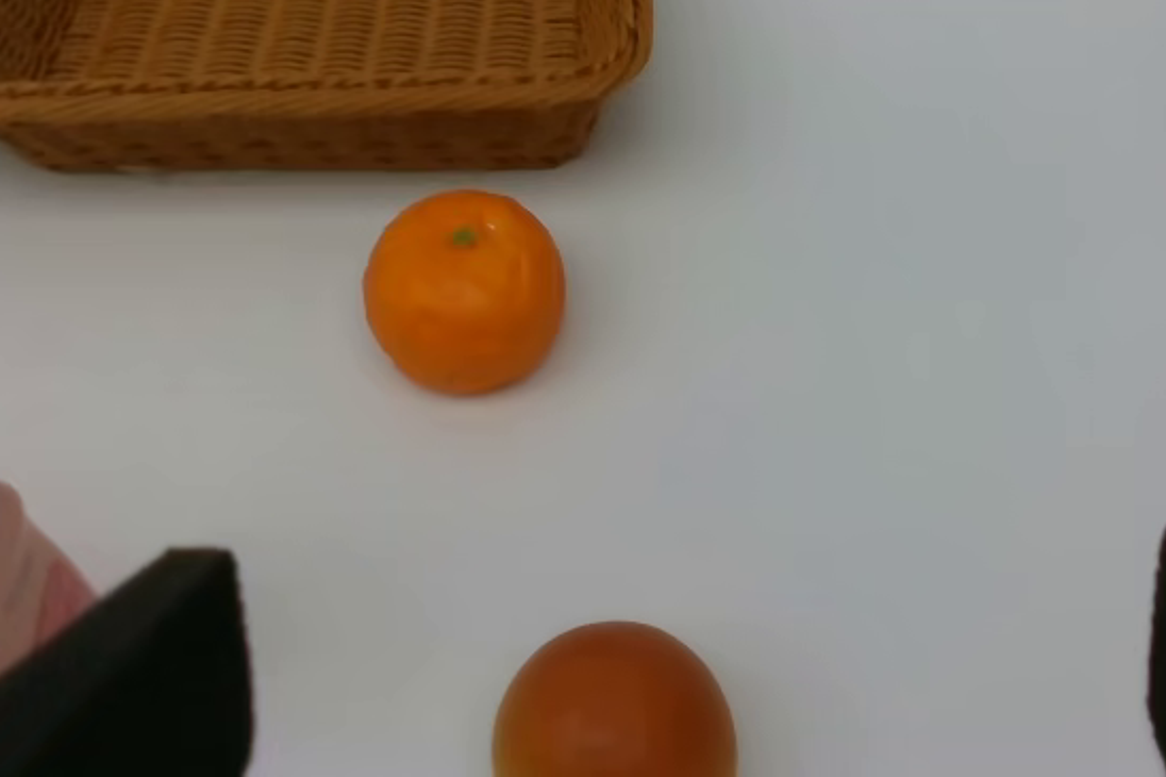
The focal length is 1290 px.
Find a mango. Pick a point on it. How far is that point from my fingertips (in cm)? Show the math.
Where the fingertips would meet: at (689, 592), depth: about 12.0 cm
Mango: at (618, 705), depth: about 32.6 cm
Forward = object depth - fingertip depth = 32.6 - 12.0 = 20.6 cm
Right of the fingertips: about -1.4 cm
Down from the fingertips: about 7.9 cm
Distance = sqrt(forward^2 + right^2 + down^2) = sqrt(20.6^2 + (-1.4)^2 + 7.9^2) = 22.1 cm
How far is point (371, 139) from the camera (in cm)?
51.2
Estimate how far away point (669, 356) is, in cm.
47.3
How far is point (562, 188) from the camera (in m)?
0.530
